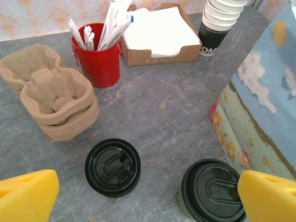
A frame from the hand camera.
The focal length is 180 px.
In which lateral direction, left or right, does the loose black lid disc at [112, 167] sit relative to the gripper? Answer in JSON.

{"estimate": "left"}

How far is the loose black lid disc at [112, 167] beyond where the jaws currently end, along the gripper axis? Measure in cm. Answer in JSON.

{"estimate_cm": 16.5}

